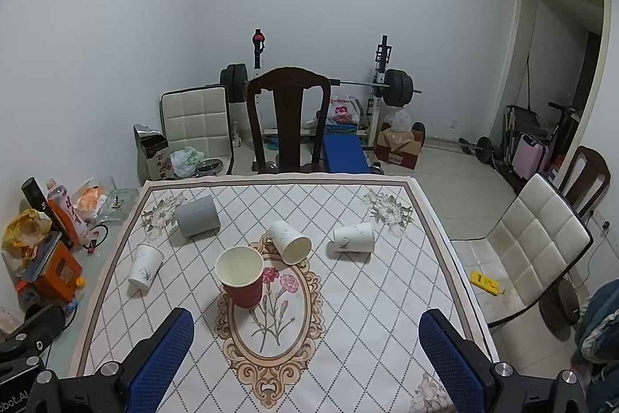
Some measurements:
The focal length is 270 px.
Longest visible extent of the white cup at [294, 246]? Approximately 10.3 cm.
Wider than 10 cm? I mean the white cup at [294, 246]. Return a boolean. false
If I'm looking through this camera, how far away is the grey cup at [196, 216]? Maybe 60.1 cm.
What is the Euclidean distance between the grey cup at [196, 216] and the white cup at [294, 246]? Around 24.4 cm, point to point.
